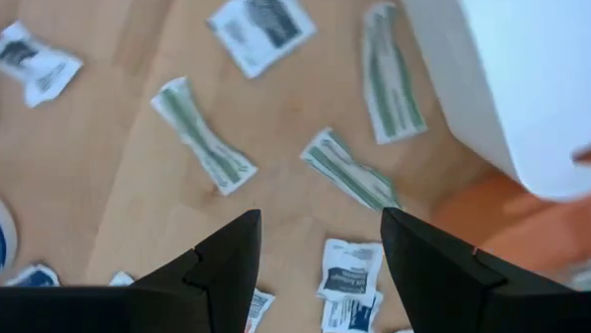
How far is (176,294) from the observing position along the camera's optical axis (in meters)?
0.046

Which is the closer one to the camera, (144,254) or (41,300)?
(41,300)

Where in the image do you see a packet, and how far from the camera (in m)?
(352, 269), 0.257 m

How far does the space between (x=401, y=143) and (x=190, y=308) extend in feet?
0.679

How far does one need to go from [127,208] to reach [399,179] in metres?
0.209

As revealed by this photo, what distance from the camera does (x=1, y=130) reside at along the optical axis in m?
0.227

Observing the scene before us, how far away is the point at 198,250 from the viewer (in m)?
0.073

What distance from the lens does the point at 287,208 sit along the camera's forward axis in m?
0.245

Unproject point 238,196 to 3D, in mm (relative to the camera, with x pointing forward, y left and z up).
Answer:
(242, 44, -22)

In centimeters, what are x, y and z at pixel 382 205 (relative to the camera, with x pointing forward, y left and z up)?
(24.3, -6.6, -2.9)

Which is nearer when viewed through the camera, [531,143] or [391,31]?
[531,143]

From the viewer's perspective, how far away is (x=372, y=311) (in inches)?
10.54

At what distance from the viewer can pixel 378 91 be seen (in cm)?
22.0

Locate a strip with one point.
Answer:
[348, 171]

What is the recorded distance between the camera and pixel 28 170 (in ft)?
0.772

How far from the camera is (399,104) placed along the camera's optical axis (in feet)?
0.730

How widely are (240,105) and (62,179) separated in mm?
149

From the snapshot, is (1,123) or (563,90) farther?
(1,123)

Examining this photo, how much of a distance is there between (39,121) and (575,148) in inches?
13.47
